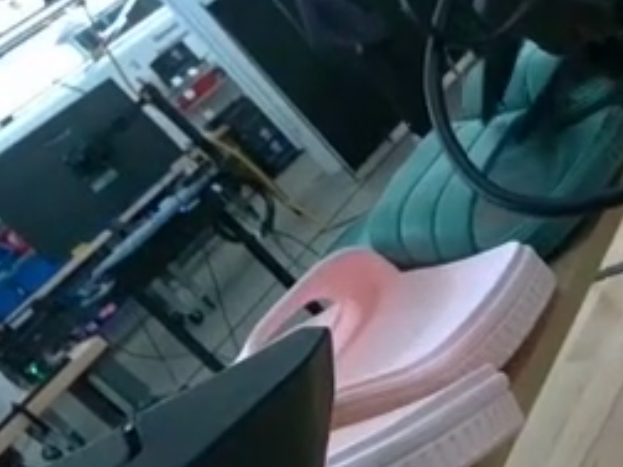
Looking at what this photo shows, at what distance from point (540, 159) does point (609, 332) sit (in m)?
0.25

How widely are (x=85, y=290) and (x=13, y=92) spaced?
1.84 metres

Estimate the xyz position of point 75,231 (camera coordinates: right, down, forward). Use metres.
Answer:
(-0.839, -0.011, 3.224)

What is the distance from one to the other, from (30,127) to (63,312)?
68.5 centimetres

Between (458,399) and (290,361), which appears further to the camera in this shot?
(458,399)

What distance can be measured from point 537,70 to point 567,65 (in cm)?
3.0

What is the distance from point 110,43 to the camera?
187.86 inches

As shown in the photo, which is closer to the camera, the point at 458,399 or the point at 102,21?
the point at 458,399

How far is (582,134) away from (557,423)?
0.825 feet

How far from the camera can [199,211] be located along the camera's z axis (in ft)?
11.05

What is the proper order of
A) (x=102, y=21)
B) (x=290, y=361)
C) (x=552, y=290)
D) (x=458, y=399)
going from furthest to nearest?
(x=102, y=21) → (x=552, y=290) → (x=458, y=399) → (x=290, y=361)

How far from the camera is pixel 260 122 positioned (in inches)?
194.23

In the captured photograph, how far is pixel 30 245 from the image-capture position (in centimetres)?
317.1

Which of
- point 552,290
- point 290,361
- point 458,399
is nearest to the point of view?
point 290,361

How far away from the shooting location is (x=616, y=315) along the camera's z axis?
1.895 ft

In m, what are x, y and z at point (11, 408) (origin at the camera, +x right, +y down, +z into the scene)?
(-0.944, 0.570, 2.886)

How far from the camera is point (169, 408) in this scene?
84 mm

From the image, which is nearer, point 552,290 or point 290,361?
point 290,361

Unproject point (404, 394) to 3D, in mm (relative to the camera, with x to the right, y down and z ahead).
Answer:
(37, 63, 316)

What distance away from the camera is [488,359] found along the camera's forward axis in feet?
1.04

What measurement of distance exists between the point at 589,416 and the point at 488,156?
21.9 centimetres

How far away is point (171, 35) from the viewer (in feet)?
15.91

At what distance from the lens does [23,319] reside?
317.1 cm
